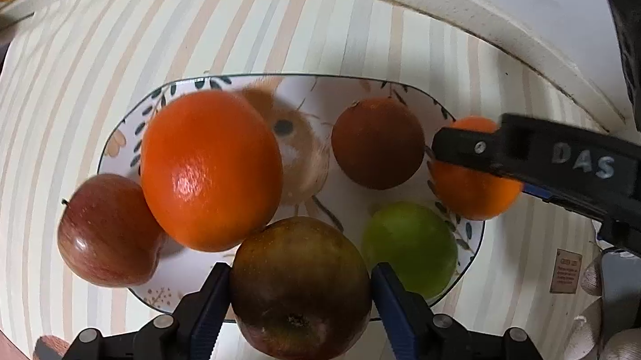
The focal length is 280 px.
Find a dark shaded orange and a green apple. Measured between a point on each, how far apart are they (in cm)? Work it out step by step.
Dark shaded orange: pixel (377, 143), depth ≈ 14.0 cm
Green apple: pixel (411, 246), depth ≈ 13.2 cm
Difference in the image plane ≈ 5.6 cm
Depth difference = 14.0 - 13.2 = 0.8 cm
Total distance = sqrt(difference in the image plane^2 + depth difference^2) = sqrt(5.6^2 + 0.8^2) = 5.7 cm
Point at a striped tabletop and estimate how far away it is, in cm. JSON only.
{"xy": [253, 24], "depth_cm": 20.5}
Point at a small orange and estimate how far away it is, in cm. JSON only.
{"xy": [470, 190], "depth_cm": 12.9}
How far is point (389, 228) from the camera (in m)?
0.14
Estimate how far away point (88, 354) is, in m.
0.05
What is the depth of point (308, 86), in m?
0.17
